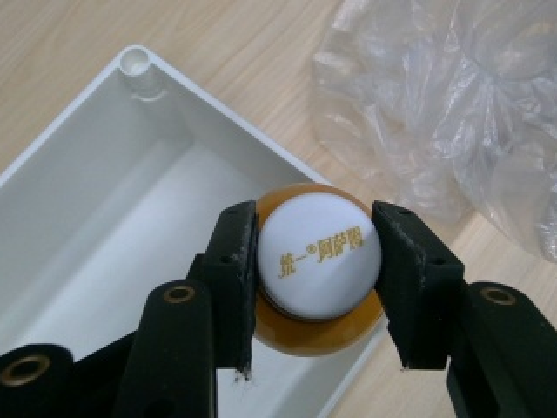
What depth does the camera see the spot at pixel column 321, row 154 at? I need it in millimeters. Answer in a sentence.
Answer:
From the lens, the spot at pixel column 321, row 154 is about 274mm away.
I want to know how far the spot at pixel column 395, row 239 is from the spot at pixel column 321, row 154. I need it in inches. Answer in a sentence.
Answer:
The distance separating the spot at pixel column 395, row 239 and the spot at pixel column 321, row 154 is roughly 7.6in.
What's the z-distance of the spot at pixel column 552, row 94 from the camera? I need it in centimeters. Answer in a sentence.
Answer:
The spot at pixel column 552, row 94 is at a depth of 20.9cm.
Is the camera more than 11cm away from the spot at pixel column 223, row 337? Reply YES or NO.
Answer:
NO
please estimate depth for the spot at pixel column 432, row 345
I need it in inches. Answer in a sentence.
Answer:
The spot at pixel column 432, row 345 is at a depth of 3.0in.
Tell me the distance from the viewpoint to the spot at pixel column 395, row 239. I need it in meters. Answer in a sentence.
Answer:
The spot at pixel column 395, row 239 sits 0.086m from the camera.
